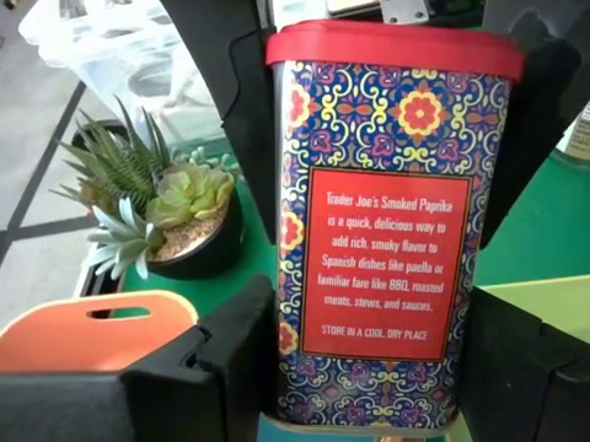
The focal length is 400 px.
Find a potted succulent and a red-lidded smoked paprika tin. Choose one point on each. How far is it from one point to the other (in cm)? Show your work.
Potted succulent: pixel (157, 194), depth ≈ 29.6 cm
Red-lidded smoked paprika tin: pixel (392, 91), depth ≈ 6.8 cm
Difference across the image ≈ 13.1 cm
Depth difference = 29.6 - 6.8 = 22.8 cm
Straight-line distance = sqrt(difference across the image^2 + depth difference^2) = sqrt(13.1^2 + 22.8^2) = 26.3 cm
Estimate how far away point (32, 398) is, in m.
0.035
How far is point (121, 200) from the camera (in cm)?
28.0
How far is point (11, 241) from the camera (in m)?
1.609
